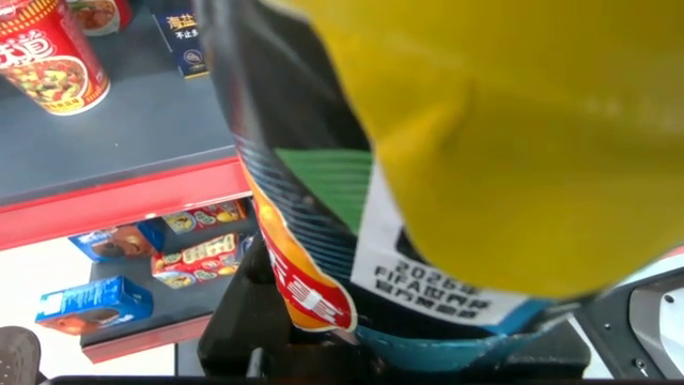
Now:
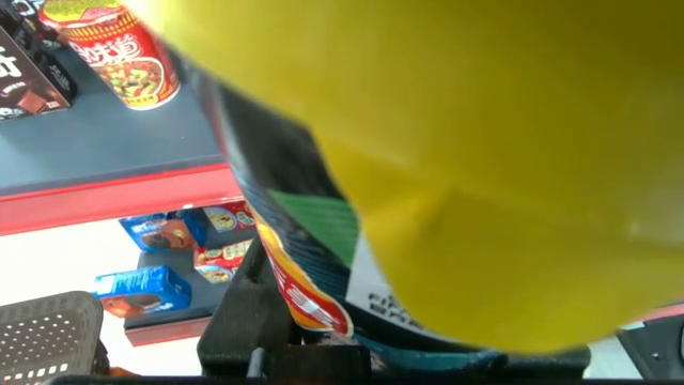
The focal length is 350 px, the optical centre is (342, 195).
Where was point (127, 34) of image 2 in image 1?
[33, 30]
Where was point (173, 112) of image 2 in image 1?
[105, 116]
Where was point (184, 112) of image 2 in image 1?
[117, 115]
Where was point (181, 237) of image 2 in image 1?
[135, 244]
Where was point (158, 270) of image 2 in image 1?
[112, 281]
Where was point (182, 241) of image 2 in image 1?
[137, 247]
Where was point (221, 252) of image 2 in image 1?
[181, 257]
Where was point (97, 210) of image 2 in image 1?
[24, 233]
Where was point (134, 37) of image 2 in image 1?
[42, 34]
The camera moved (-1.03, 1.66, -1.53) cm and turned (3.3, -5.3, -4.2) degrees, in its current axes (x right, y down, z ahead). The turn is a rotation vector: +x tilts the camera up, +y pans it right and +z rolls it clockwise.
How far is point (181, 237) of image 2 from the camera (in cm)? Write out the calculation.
In image 1: (135, 244)
Lens distortion: small
Corrected for the turn = (135, 244) rotated by (-3.3, 5.3, 4.2) degrees = (171, 248)
Shift in y = 248 - 237 = 11 px
Pixels from centre = 248 - 195 = 53 px
Depth = (focal length * move down - pixels from centre * move ahead) / shift = (350 * 1.66 - 53 * (-1.53)) / 11 = (581 - (-81.09)) / 11 = 662.09 / 11 = 60.2 cm
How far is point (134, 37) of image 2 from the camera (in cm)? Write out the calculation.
In image 1: (42, 34)
Lens distortion: small
Corrected for the turn = (42, 34) rotated by (-3.3, 5.3, 4.2) degrees = (111, 49)
Shift in x = 111 - 134 = -23 px
Pixels from centre = 111 - 342 = -231 px
Depth = (focal length * move right - pixels from centre * move ahead) / shift = (350 * (-1.03) - (-231) * (-1.53)) / (-23) = (-360.5 - 353.43) / (-23) = -713.93 / (-23) = 31.0 cm
